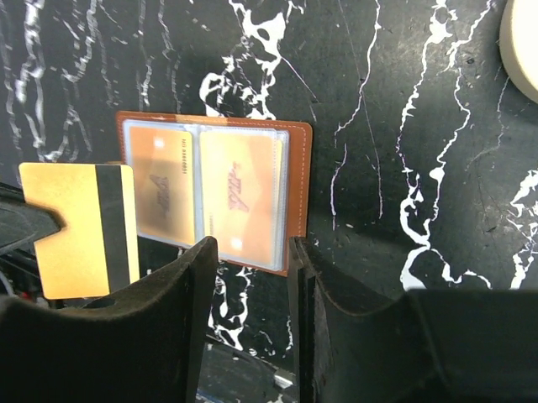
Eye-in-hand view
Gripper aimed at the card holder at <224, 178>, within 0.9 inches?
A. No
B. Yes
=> A
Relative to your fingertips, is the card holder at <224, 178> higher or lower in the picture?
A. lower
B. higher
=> B
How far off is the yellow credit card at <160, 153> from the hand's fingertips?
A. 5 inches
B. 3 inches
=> A
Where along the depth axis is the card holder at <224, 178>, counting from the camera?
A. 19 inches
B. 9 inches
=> B
